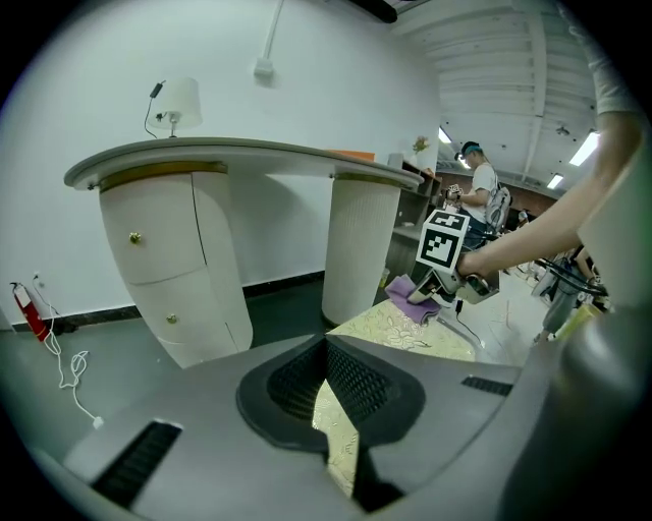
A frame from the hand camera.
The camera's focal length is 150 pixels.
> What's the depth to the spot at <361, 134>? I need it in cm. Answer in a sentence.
The camera sees the spot at <361, 134> at a depth of 87 cm.
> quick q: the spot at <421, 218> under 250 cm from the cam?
Yes.
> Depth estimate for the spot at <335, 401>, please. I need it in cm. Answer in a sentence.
Along the camera's viewing axis, the spot at <335, 401> is 16 cm out.
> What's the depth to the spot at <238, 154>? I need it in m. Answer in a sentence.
The spot at <238, 154> lies at roughly 0.24 m from the camera.
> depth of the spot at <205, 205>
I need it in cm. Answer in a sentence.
From where the picture was taken, the spot at <205, 205> is about 30 cm away.
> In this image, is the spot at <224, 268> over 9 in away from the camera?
Yes.
